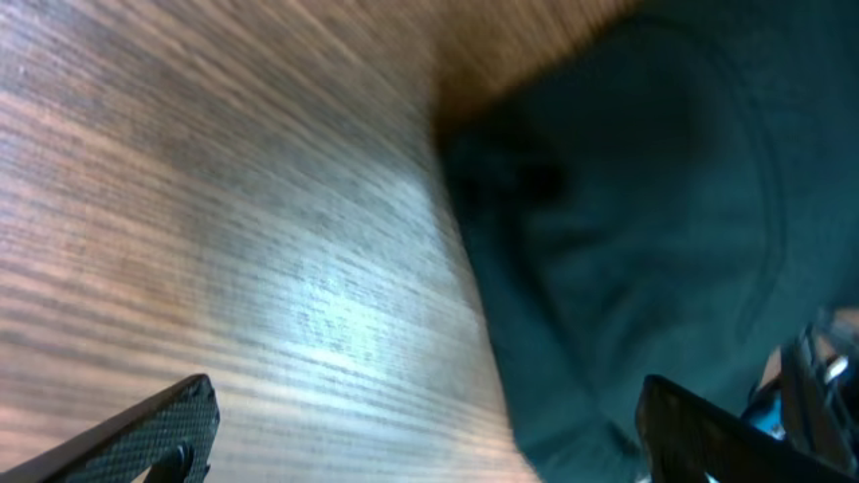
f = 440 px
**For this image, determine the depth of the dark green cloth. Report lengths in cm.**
13.7 cm

